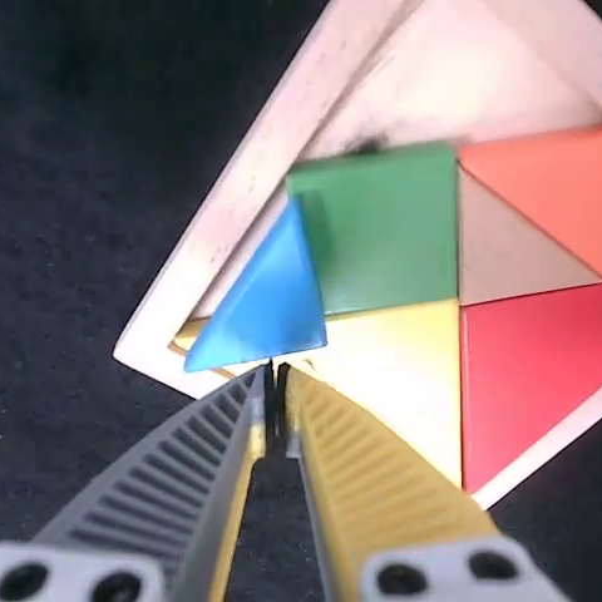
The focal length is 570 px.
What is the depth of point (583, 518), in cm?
19.3
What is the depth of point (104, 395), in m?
0.15
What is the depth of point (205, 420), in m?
0.11
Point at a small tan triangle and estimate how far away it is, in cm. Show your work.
Location: (512, 251)
Opposite edges: (470, 304), (532, 225)
Size in the image = √((532 - 470)² + (304 - 225)²) = 100 px
Physical size ≈ 2.3 cm
Distance = focal length × physical size / size in the image = 570 × 2.3 / 100 = 13.1 cm
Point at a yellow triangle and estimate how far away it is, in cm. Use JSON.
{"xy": [398, 375], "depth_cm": 15.0}
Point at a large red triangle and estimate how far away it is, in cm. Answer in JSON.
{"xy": [578, 365], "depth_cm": 15.2}
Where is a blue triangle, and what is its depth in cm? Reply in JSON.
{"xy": [266, 295], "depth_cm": 13.0}
